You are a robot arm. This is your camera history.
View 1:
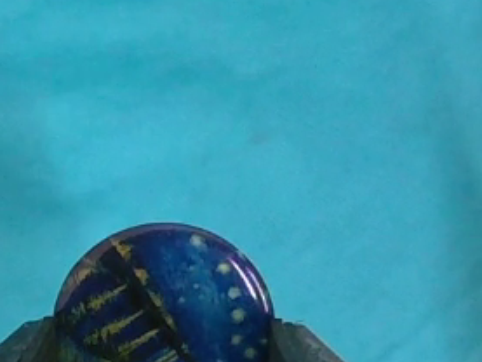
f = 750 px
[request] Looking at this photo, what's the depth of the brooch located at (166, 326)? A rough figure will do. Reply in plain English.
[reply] The brooch located at (166, 326) sits about 137 millimetres away.
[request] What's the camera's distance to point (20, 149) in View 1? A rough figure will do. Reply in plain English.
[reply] 243 millimetres.
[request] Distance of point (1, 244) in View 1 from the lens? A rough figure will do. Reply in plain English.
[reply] Estimated at 241 millimetres.
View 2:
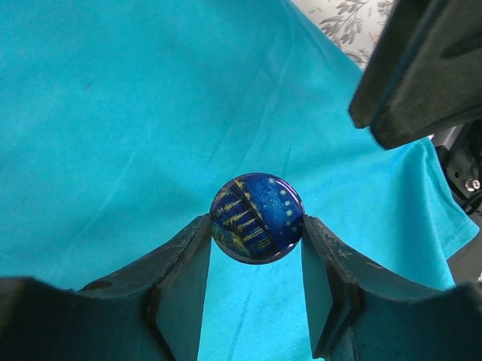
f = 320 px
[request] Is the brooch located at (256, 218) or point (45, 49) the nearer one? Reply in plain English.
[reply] The brooch located at (256, 218).
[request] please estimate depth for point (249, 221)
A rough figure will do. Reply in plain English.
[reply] 142 millimetres.
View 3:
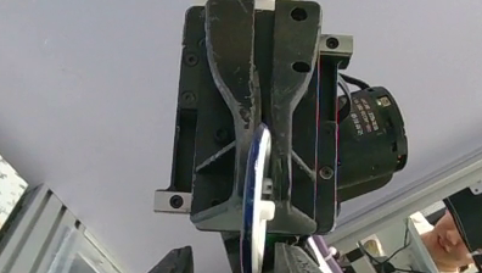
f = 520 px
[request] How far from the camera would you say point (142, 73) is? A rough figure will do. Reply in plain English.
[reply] Point (142, 73) sits about 689 millimetres away.
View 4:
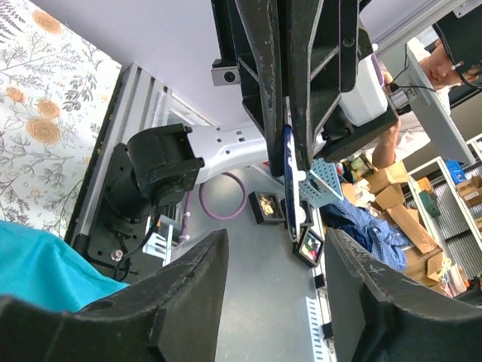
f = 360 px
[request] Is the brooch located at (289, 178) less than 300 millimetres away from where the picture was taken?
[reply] Yes
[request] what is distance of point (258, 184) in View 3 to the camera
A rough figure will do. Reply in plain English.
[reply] Point (258, 184) in View 3 sits about 122 millimetres away.
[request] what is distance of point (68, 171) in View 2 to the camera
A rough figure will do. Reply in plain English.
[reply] About 229 millimetres.
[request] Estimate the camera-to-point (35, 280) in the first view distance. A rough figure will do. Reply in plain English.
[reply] Point (35, 280) in the first view sits about 246 millimetres away.
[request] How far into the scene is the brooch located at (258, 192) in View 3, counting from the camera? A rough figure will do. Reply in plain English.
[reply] I'd say 123 millimetres.
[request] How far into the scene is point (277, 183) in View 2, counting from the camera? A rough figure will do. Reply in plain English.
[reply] Around 144 millimetres.
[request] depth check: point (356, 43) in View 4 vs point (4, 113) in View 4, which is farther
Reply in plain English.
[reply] Point (4, 113) in View 4 is farther.
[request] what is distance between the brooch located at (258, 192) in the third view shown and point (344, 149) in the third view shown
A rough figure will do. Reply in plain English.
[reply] I'd say 190 millimetres.
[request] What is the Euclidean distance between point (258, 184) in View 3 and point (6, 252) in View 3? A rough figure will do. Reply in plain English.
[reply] That's roughly 559 millimetres.
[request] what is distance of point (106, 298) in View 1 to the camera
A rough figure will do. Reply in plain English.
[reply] I'd estimate 138 millimetres.
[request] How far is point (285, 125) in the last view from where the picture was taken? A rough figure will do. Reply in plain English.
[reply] Approximately 131 millimetres.
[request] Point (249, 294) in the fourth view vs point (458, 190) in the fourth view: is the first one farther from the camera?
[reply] No
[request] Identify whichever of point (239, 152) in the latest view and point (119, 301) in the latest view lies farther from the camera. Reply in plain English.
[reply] That's point (239, 152) in the latest view.
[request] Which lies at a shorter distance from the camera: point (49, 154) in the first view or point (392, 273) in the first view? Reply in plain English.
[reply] Point (49, 154) in the first view.
